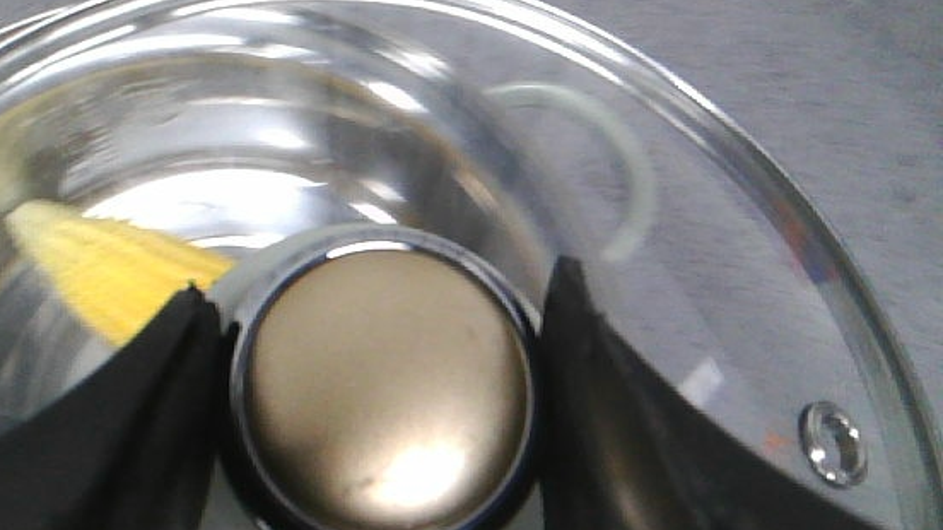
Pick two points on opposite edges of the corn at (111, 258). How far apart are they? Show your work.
Physical size ≈ 3.5 cm
Edges: (86, 322), (126, 222)
Size in the image = √((126 - 86)² + (322 - 222)²) = 108 px
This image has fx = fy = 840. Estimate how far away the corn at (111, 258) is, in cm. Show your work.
Depth = focal length × physical size / size in the image = 840 × 3.5 / 108 = 27.2 cm
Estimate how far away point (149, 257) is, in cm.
28.1
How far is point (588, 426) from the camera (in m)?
0.10
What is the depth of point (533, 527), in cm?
11.0
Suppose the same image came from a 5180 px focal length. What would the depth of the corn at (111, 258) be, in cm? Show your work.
Depth = focal length × physical size / size in the image = 5180 × 3.5 / 108 = 167.9 cm
